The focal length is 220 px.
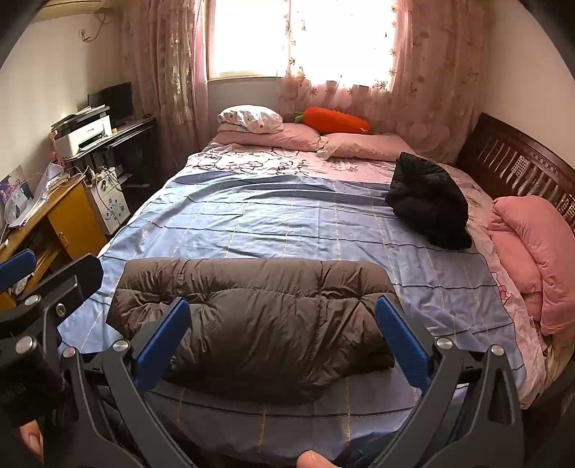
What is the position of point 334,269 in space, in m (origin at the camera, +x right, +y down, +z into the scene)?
(0.100, 0.074, 0.434)

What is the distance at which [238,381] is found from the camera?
10.64 inches

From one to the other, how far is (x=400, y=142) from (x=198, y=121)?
1522 millimetres

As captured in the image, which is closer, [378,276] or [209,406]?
[209,406]

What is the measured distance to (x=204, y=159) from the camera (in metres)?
1.100

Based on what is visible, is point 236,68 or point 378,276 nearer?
point 378,276

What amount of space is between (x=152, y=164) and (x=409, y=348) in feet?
6.805

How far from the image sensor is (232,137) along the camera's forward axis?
4.132ft

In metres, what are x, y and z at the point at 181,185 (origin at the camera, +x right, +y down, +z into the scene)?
(-0.451, -0.207, 0.867)

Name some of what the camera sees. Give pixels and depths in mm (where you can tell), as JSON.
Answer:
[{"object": "black jacket", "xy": [427, 202], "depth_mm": 656}, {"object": "folded pink quilt", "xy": [531, 259]}]

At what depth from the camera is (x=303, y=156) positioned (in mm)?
1188

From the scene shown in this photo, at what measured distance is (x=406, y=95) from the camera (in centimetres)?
120.6

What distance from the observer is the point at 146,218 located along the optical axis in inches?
26.37

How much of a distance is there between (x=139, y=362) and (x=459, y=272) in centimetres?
80.8

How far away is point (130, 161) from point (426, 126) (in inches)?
97.05

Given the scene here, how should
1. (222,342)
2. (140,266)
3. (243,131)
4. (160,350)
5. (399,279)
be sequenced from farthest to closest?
(243,131)
(399,279)
(140,266)
(222,342)
(160,350)

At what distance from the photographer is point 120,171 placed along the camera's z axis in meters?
1.504

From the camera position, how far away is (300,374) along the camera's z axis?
0.911 ft
